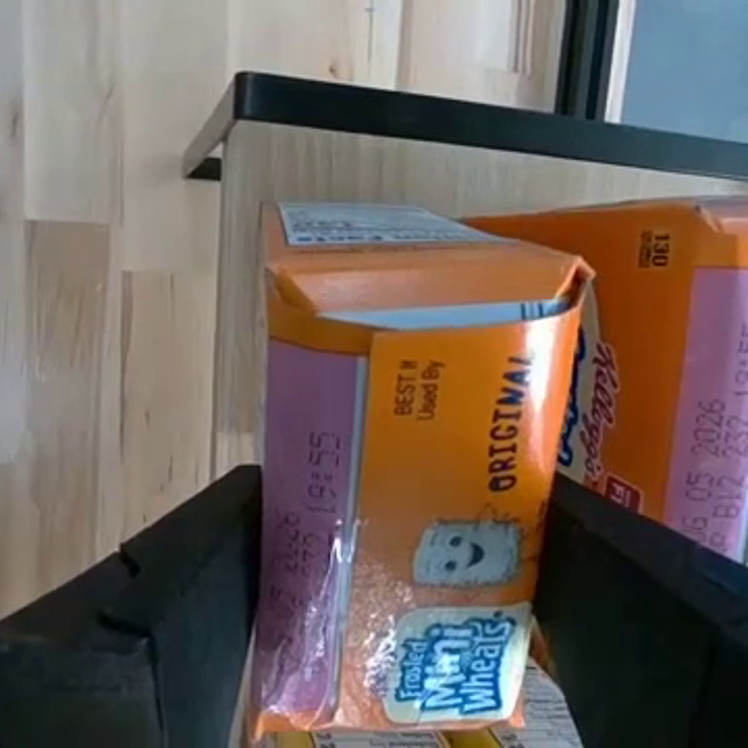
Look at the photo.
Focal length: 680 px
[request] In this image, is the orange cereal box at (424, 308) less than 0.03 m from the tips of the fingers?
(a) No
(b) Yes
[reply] (a) No
